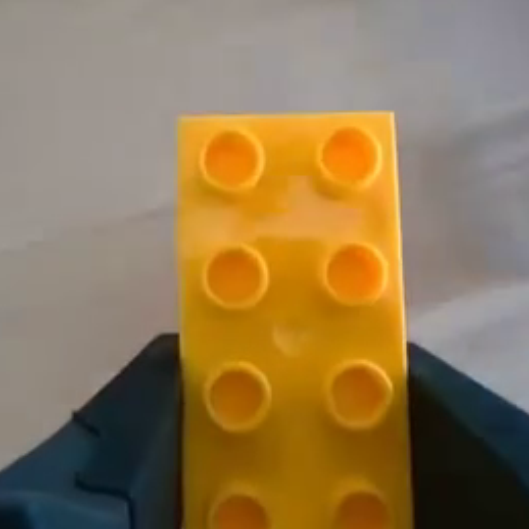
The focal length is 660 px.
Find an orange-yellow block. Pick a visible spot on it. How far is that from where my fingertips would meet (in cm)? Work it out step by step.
Where the fingertips would meet: pixel (290, 371), depth ≈ 11.0 cm
Orange-yellow block: pixel (297, 503), depth ≈ 8.6 cm
Ahead = object depth − fingertip depth = 8.6 − 11.0 = -2.4 cm
Right of the fingertips ≈ -0.1 cm
Down from the fingertips ≈ 1.3 cm
Total distance = √(ahead² + right² + down²) = √((-2.4)² + (-0.1)² + 1.3²) = 2.7 cm
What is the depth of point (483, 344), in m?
0.174
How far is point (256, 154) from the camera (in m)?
0.092
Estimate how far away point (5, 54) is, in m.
0.164
